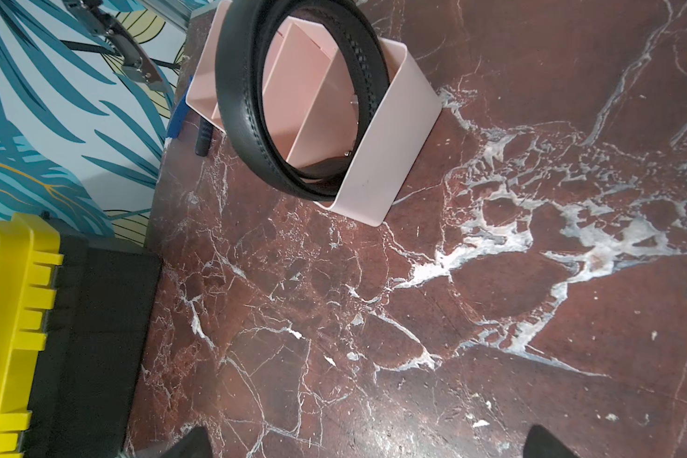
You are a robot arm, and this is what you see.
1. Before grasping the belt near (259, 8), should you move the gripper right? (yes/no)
No
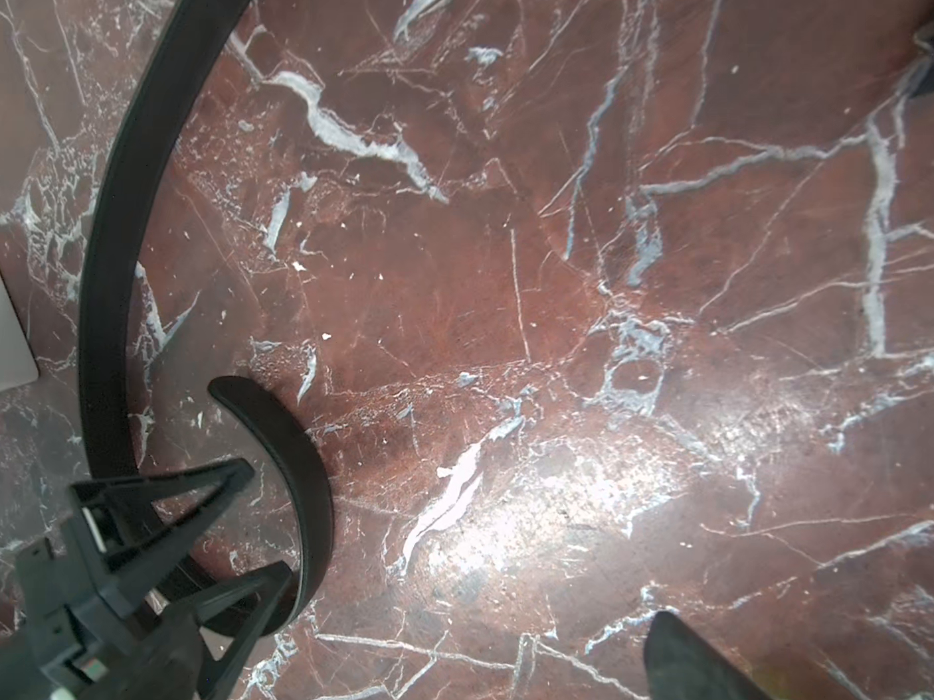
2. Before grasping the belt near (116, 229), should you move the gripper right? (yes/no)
No
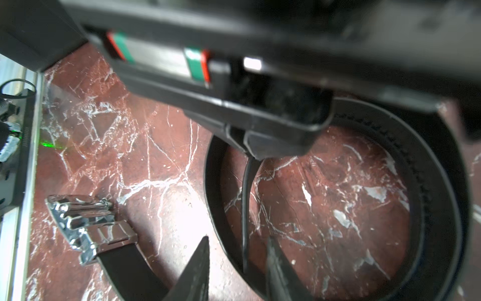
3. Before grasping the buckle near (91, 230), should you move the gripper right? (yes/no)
No
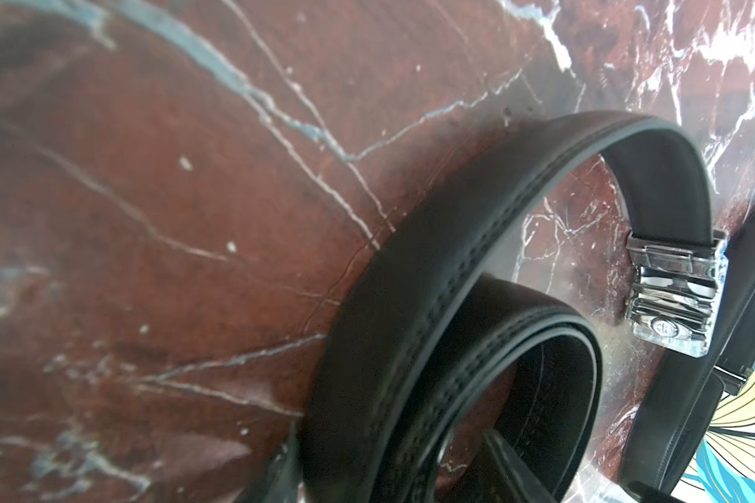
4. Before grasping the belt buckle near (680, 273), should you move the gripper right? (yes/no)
Yes
